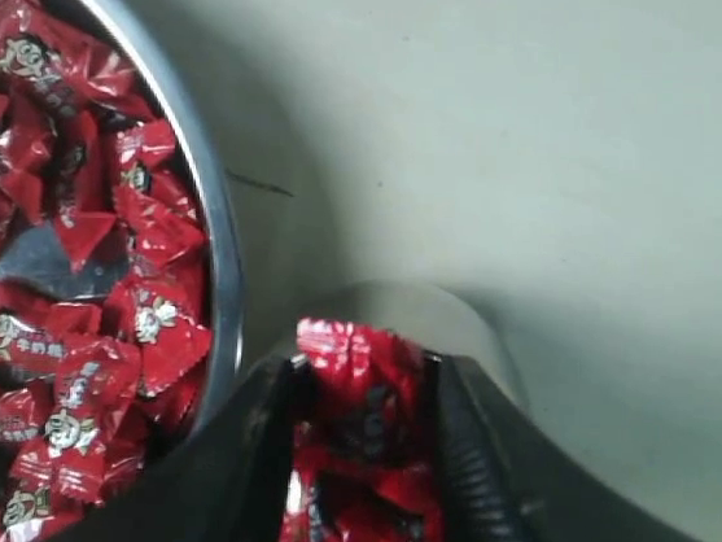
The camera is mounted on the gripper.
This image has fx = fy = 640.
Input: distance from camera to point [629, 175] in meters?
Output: around 0.195 meters
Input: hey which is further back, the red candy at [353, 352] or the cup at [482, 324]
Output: the cup
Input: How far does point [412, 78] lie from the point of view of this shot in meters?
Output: around 0.195 meters
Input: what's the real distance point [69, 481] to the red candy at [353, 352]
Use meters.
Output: around 0.123 meters
